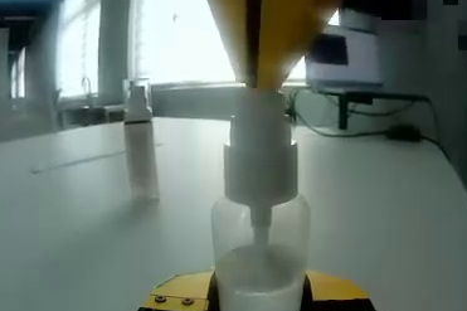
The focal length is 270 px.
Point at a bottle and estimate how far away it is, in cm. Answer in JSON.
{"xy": [261, 219], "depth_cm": 7.6}
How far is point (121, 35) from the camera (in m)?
2.024
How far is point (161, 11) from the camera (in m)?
1.752
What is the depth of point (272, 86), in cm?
7.5
